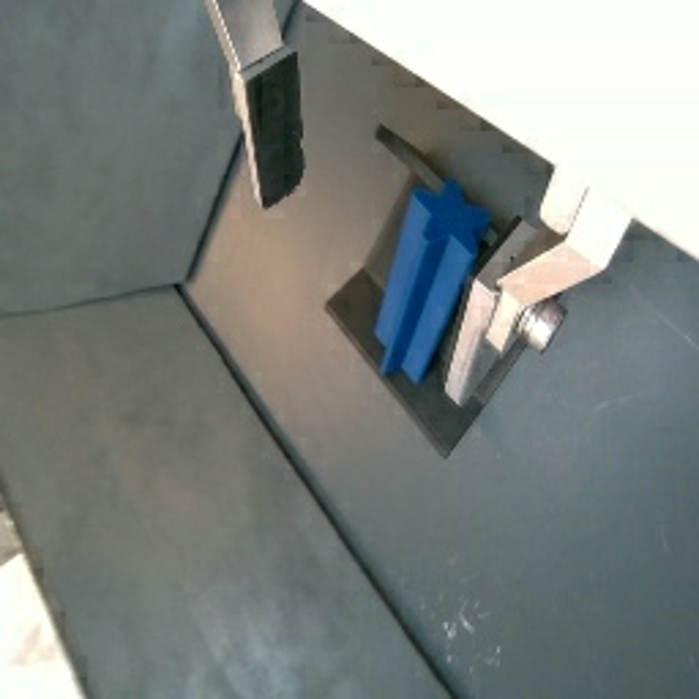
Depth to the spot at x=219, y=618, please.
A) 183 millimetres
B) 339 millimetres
B
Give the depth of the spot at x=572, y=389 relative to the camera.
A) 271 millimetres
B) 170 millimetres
A
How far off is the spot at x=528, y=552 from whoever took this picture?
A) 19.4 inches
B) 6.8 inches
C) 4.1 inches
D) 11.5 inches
D
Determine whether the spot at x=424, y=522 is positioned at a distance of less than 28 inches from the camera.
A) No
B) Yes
B
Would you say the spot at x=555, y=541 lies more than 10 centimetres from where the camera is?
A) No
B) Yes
B
